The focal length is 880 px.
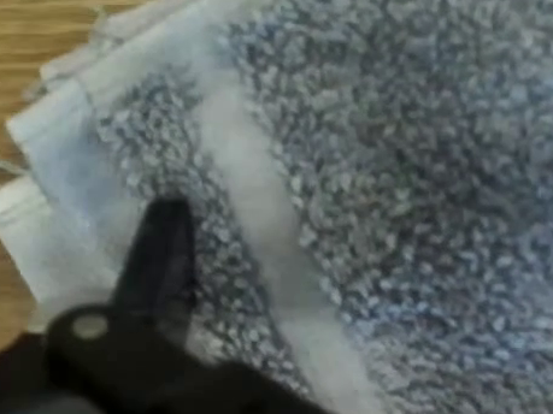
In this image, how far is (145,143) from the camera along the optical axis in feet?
0.531

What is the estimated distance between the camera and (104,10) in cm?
16.6

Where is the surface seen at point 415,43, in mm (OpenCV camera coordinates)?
(25, -29, 157)

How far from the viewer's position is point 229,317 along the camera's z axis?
16.7 cm

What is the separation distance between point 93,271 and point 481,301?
7.3 centimetres

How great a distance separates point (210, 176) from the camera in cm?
16.3

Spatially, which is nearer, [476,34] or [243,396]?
[243,396]

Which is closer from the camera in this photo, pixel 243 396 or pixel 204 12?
pixel 243 396

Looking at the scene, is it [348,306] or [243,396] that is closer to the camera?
[243,396]

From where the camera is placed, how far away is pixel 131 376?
4.16 inches

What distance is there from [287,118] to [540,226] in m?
0.051

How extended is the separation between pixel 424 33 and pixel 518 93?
20mm

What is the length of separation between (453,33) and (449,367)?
6.4cm

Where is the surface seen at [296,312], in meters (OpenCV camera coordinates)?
(0.004, 0.020, 0.168)

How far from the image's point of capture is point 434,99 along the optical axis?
0.159 m

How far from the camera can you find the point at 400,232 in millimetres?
166

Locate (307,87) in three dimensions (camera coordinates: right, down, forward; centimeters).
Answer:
(0.6, -2.2, 15.9)

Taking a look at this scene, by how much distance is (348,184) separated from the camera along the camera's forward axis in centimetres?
16.4

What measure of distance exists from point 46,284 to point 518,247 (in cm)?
8.9

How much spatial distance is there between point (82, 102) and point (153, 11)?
2.1 cm

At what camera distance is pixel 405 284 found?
0.168 meters
